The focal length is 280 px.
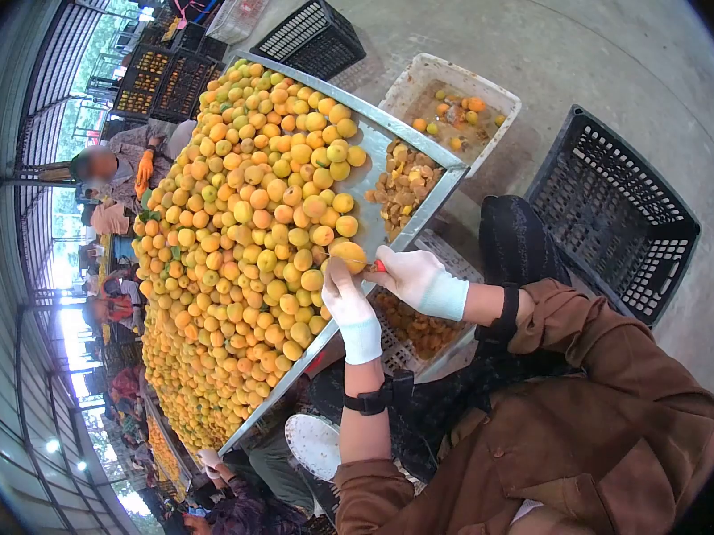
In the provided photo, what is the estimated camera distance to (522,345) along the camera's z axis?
11.43 inches

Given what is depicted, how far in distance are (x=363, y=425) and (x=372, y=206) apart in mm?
396

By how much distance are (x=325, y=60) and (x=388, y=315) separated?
1082 mm

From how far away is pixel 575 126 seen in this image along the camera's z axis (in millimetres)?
426

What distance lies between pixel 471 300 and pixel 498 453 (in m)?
0.20

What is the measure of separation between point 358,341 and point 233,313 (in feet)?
1.44

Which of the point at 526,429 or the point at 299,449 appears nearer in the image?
the point at 526,429

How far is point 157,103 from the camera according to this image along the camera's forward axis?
3.336 feet

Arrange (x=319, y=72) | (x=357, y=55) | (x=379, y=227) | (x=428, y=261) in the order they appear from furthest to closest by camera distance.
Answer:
1. (x=319, y=72)
2. (x=357, y=55)
3. (x=379, y=227)
4. (x=428, y=261)

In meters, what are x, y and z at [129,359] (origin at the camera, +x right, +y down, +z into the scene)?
(-2.575, 1.098, 2.188)

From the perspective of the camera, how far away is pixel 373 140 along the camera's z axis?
533mm

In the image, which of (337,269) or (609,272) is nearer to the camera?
(337,269)

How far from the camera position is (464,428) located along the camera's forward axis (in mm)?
395

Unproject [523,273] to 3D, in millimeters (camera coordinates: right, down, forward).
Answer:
(237, 11, 339)

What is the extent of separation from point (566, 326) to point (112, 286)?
2.15m

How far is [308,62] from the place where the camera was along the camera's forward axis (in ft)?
3.05

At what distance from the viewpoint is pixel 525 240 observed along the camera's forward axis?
12.94 inches

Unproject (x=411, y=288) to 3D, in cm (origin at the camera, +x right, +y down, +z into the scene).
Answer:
(7.1, 2.8, 35.0)

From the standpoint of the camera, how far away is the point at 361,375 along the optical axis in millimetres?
350

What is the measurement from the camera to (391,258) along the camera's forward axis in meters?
0.36

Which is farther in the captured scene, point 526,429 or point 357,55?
point 357,55

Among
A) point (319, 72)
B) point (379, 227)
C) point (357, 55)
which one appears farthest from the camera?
point (319, 72)

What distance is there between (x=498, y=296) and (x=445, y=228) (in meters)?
0.55
